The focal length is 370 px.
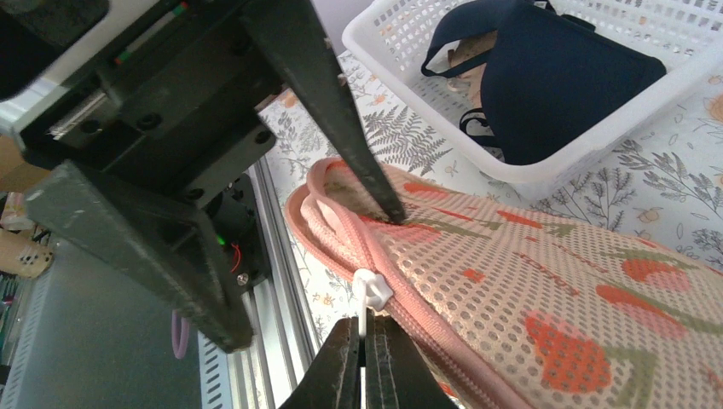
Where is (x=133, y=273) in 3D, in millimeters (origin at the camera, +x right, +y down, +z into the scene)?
(-69, 20, 109)

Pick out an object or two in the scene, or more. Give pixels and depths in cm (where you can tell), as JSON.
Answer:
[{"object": "laundry bag", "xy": [545, 297]}, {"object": "navy cloth", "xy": [545, 77], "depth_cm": 33.4}]

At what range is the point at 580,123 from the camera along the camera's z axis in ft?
1.056

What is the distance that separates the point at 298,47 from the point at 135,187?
0.259 feet

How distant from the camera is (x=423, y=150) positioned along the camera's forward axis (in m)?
0.449

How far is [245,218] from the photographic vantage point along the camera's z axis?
0.493 metres

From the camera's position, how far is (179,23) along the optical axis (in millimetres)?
111

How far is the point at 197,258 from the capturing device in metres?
0.142

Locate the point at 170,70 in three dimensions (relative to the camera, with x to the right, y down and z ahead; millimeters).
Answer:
(-60, -43, 112)

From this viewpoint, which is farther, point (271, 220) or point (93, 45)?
point (271, 220)

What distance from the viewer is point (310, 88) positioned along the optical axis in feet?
0.356

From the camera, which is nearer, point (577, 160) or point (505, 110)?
point (577, 160)

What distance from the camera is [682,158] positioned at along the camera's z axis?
31.3 cm

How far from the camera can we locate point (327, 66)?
108mm

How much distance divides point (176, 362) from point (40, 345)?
0.339 m

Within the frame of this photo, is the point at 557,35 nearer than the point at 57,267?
Yes

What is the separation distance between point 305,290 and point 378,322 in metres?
0.350

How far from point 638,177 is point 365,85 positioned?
382 mm
